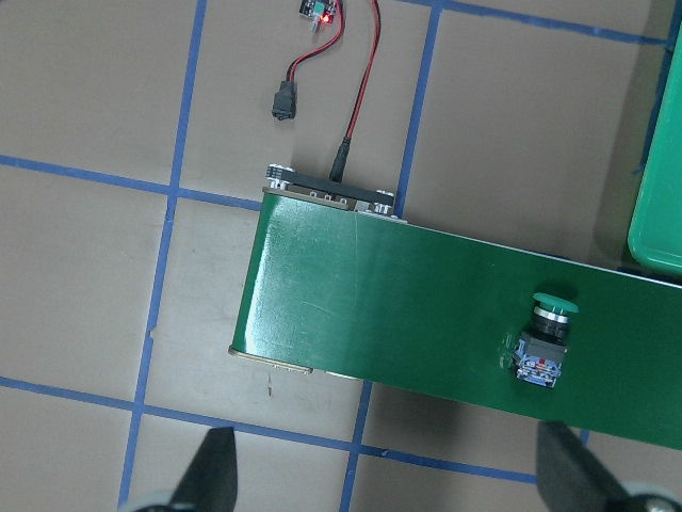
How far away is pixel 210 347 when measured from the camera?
53.1 cm

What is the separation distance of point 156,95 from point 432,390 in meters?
0.409

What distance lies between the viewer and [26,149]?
524 millimetres

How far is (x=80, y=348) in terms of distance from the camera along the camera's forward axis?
1.750 ft

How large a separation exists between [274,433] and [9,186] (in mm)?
388

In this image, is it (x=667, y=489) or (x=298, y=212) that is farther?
(x=667, y=489)

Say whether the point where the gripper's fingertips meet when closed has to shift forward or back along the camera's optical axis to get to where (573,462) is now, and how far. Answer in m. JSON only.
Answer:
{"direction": "back", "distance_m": 0.040}

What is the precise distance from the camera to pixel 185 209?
0.524 m

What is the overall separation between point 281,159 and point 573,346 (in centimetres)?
33.8

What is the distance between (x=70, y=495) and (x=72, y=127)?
0.400 m

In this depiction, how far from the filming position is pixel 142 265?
20.79 inches

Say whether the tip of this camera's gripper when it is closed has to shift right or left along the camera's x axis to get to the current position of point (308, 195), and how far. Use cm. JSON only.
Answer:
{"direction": "left", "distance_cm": 4.5}

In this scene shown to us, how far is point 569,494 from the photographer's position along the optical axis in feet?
0.405

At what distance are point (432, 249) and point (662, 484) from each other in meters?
0.376

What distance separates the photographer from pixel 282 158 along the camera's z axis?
1.705 ft

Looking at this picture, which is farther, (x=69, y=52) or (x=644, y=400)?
(x=69, y=52)

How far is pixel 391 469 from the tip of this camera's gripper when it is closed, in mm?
415

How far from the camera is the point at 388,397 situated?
532 mm

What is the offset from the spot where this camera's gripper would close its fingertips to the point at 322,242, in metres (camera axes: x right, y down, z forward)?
(-0.032, -0.072, 0.292)

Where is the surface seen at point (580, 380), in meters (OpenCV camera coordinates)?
(0.217, 0.112, 0.453)

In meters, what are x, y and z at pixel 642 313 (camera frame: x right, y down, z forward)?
(0.272, 0.050, 0.450)

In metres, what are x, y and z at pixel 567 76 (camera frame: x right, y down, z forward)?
(0.232, -0.188, 0.512)

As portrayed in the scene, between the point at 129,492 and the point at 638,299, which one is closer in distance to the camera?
the point at 638,299

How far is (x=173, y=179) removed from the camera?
52.3 centimetres

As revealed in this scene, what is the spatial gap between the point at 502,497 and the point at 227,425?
0.308 metres
